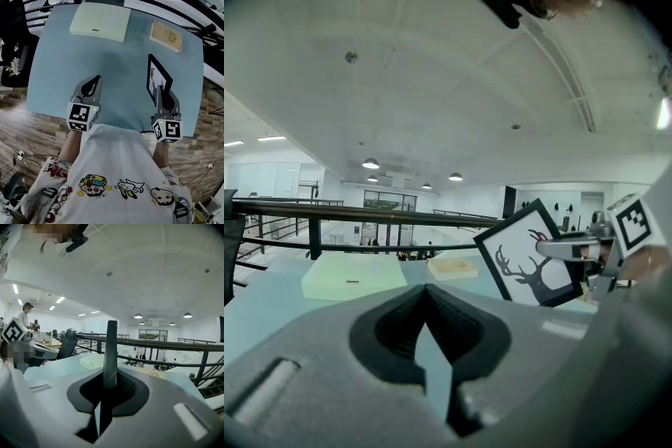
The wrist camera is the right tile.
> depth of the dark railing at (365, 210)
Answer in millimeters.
615 mm, roughly.
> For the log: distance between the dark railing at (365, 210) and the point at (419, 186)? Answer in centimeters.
Straight line: 646.7 cm.
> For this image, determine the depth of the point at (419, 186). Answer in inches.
Estimated at 264.0 in.
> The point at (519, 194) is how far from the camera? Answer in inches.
About 214.8 in.
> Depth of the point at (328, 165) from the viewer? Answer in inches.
Close to 112.2 in.
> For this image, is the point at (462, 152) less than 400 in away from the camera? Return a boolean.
True
